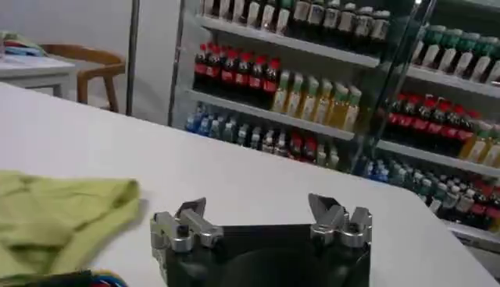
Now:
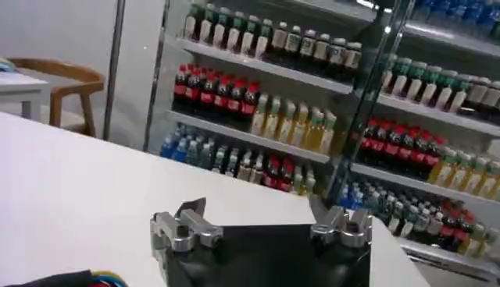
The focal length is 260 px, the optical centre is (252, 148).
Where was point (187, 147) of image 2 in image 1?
[209, 126]
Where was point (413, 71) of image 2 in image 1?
[447, 39]
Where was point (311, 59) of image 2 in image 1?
[335, 32]
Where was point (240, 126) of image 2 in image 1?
[262, 104]
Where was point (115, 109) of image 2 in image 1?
[136, 90]
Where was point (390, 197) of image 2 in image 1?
[417, 174]
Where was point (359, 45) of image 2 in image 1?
[388, 13]
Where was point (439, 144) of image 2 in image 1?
[473, 118]
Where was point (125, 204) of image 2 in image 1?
[162, 178]
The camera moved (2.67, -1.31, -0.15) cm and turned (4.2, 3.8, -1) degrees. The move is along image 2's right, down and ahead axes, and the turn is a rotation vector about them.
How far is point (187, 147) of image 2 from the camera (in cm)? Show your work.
In image 1: (209, 126)
Lens distortion: small
Corrected for the turn = (209, 126) rotated by (-4.2, -3.8, 1) degrees = (191, 144)
Disparity in x = 191 - 187 = 4 px, too small to triangulate
Depth ≈ 140.5 cm
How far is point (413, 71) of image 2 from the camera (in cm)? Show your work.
In image 1: (447, 39)
Lens distortion: small
Corrected for the turn = (447, 39) rotated by (-4.2, -3.8, 1) degrees = (418, 68)
Disparity in x = 418 - 413 = 5 px, too small to triangulate
Depth ≈ 122.2 cm
